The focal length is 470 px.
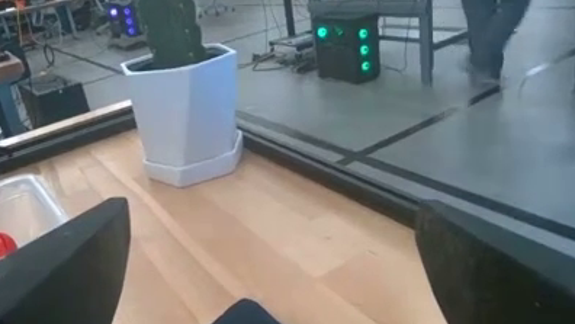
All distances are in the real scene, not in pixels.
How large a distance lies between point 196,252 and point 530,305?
38.0 centimetres

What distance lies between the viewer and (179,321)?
0.35m

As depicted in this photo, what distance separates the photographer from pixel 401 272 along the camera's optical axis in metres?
0.38

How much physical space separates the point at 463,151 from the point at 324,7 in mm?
1367

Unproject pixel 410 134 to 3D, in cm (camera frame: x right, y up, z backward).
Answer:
(57.9, 13.4, -233.7)

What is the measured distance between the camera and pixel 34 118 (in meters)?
1.88

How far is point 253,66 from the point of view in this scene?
11.851ft

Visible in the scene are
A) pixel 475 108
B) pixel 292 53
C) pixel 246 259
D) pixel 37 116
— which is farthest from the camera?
pixel 292 53

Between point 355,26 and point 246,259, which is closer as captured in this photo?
point 246,259

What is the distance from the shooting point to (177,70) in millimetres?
492

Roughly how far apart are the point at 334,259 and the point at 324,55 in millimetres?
2774

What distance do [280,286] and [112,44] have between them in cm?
369.1

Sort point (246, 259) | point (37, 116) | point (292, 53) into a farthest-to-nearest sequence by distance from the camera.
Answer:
point (292, 53), point (37, 116), point (246, 259)

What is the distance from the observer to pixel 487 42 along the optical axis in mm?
2682

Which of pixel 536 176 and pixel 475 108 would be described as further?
pixel 475 108

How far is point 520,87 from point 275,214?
256.4 cm

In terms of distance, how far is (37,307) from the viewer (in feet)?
0.20

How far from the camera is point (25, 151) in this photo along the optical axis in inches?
26.84

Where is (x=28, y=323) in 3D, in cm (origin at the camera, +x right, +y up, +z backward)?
(-3.4, -2.1, -5.9)

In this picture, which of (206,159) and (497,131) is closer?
(206,159)

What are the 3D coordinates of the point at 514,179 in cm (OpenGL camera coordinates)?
(84.6, -6.4, -187.3)

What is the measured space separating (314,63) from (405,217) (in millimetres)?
2989

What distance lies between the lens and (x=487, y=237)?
0.09 m
